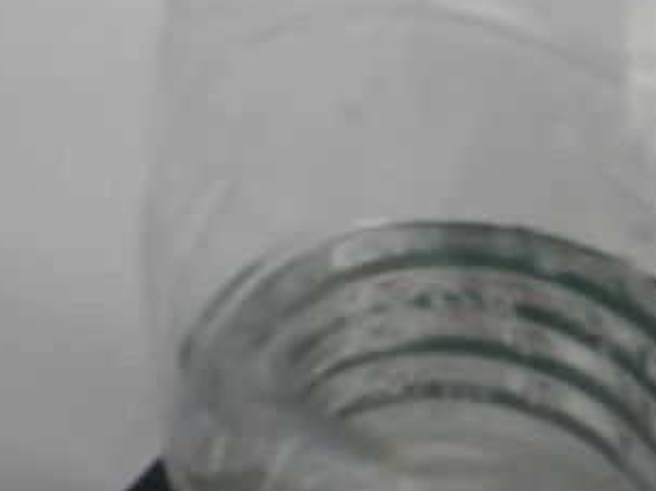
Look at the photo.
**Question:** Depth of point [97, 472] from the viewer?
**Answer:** Point [97, 472] appears at a camera distance of 198 millimetres.

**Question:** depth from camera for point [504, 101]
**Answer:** The distance from the camera to point [504, 101] is 307 millimetres.

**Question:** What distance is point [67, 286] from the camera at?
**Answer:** From the lens, point [67, 286] is about 244 millimetres away.

